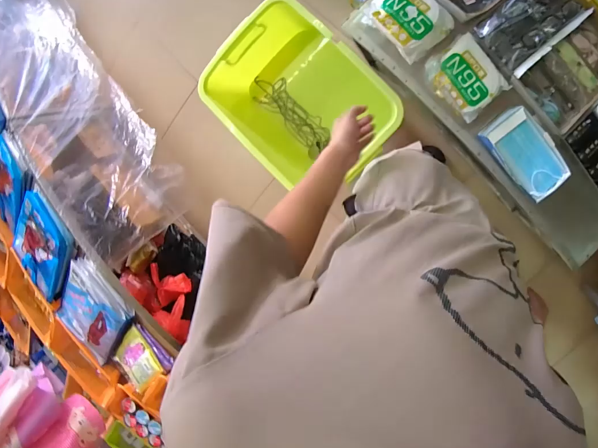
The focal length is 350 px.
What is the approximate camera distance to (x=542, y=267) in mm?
1443

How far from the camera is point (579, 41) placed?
50.2cm

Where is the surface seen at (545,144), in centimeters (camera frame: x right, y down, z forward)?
(47.6, -16.0, 55.8)

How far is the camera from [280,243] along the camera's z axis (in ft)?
1.449

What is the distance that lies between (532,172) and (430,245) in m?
0.393

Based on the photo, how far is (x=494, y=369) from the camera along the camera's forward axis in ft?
0.710

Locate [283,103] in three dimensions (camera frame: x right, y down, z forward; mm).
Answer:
(-65, -406, 1158)

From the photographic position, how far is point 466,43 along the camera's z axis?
54.2 cm

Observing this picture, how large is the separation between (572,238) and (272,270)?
0.696 meters

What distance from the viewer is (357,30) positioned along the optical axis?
65.1cm

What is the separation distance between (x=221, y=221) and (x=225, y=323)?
0.147 meters

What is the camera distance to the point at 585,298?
1.394 meters

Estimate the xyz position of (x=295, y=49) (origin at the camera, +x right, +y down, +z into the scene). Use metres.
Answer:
(-0.037, -0.570, 1.069)

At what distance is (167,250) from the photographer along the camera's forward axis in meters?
1.603

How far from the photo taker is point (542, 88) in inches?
21.90
